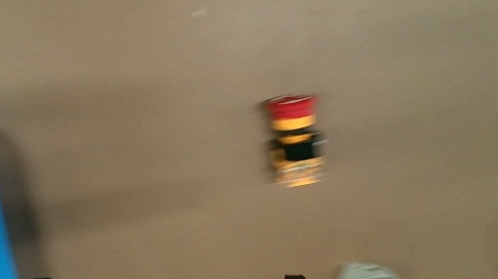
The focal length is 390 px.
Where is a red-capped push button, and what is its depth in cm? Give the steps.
Pixel: (294, 141)
Edges: (288, 95), (300, 185)
Size in pixels = √((300 - 288)² + (185 - 95)²) = 91 px
Real size ≈ 8.0 cm
Depth = focal length · real size / size in pixels = 390 · 8.0 / 91 = 34.3 cm
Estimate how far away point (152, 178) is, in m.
0.36
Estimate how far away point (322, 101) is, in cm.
36.0
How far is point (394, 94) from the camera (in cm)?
36.5
